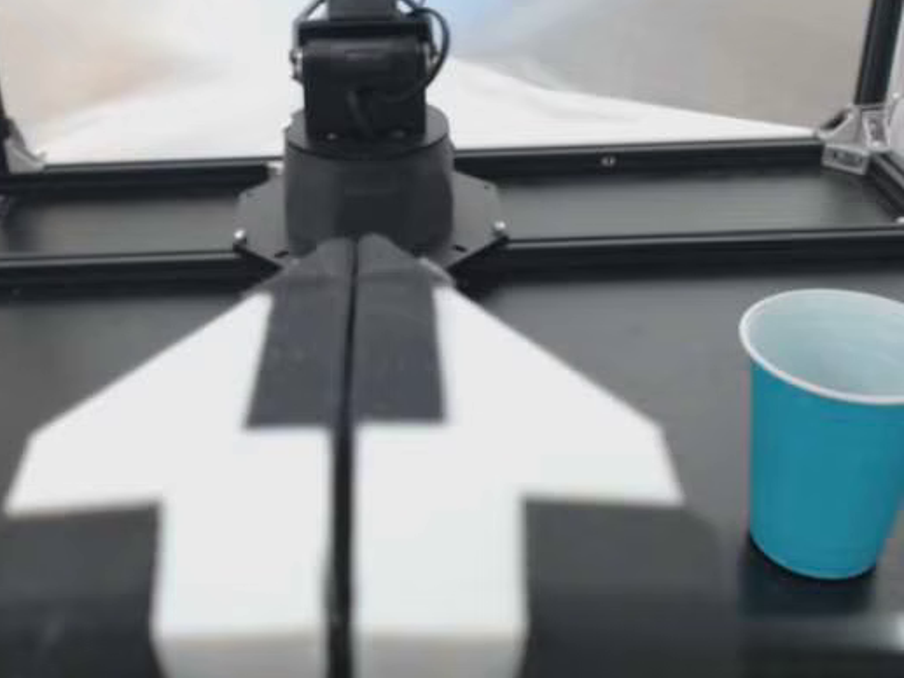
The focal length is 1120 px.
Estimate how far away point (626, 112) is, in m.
1.002
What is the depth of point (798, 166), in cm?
99.0
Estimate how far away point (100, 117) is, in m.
0.979
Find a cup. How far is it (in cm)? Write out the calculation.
Position in the image: (833, 435)
Edges: (820, 289), (820, 579)
Apparent size = 579 − 289 = 290 px
Physical size ≈ 14.0 cm
Depth = focal length × physical size / apparent size = 1120 × 14.0 / 290 = 54.1 cm
